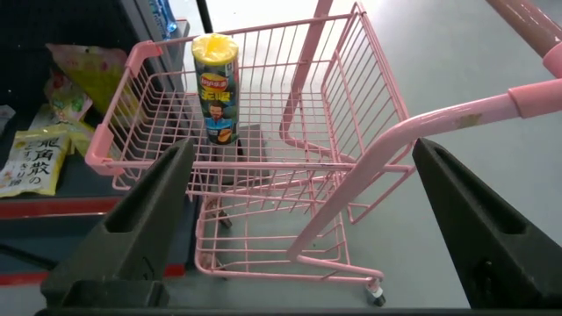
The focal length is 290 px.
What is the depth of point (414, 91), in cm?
148.1
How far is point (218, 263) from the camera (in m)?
0.87
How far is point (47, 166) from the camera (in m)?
0.59
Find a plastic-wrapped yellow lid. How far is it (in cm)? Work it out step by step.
Location: (213, 46)
Edge pixels: (191, 49), (237, 49)
Span in the image = 237 - 191 = 46 px
Real span ~ 6.2 cm
Depth = focal length * real span / span in the image = 290 * 6.2 / 46 = 39.1 cm
